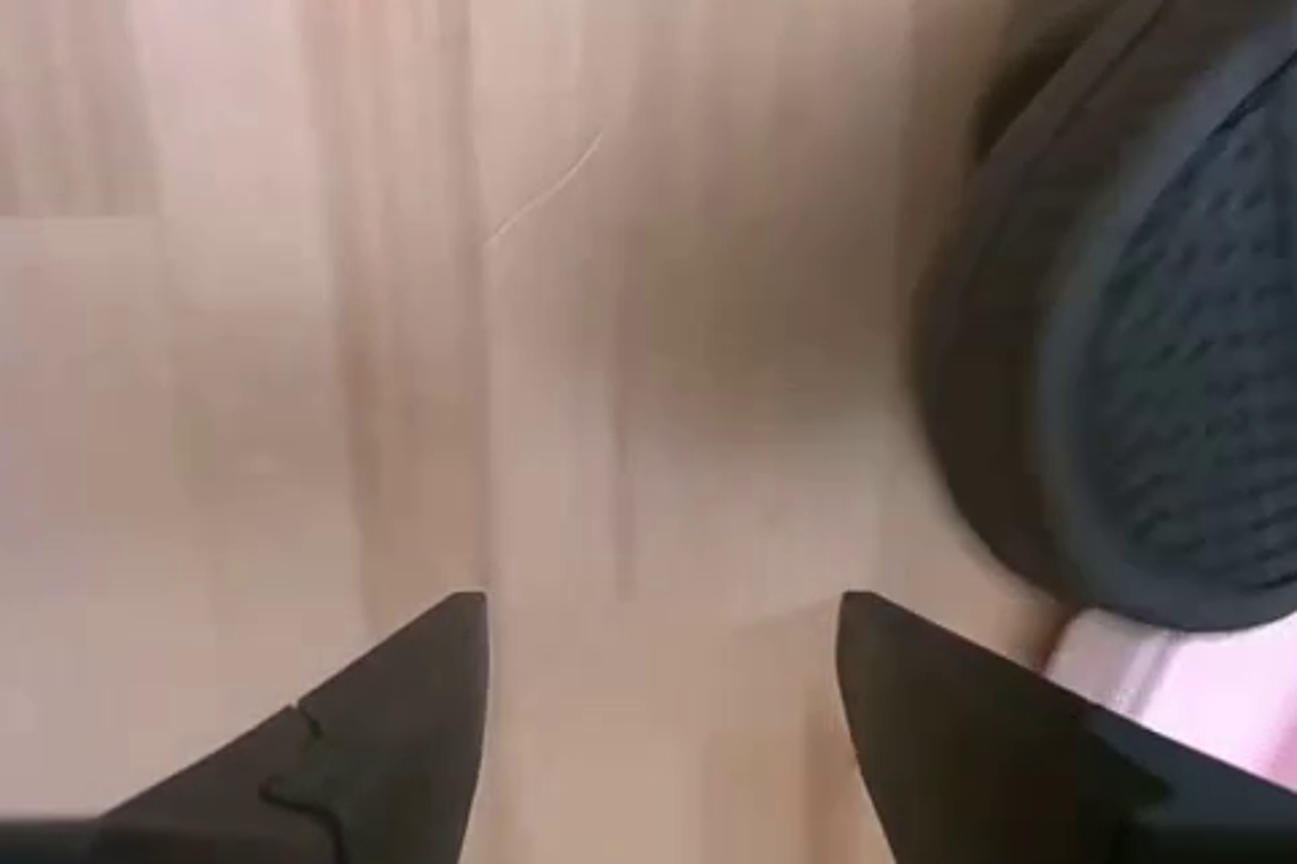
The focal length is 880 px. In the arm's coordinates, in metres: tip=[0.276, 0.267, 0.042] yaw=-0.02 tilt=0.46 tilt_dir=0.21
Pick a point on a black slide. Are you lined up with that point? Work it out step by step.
Black slide: at (1190, 327)
Going straight down, the gripper lands at: (517, 506)
Offset right in the image ≈ 0.059 m
Offset up in the image ≈ 0.037 m
Image right, in the arm's axes = (cos(yaw), sin(yaw)) = (cos(-0.02), sin(-0.02)) = (1.000, -0.020)
Image up, in the arm's axes = (-sin(yaw), cos(yaw)) = (0.020, 1.000)
Move = offset right × image right + offset up × image up = 0.059 × (1.000, -0.020) + 0.037 × (0.020, 1.000) = (0.060, 0.036) m
Goal = tip + move = (0.276, 0.267) + (0.060, 0.036) = (0.336, 0.303) m
Length of the move = √(0.060² + 0.036²) = 0.070 m
Lined up (within 0.02 m)? 0.070 ≥ 0.02, so no
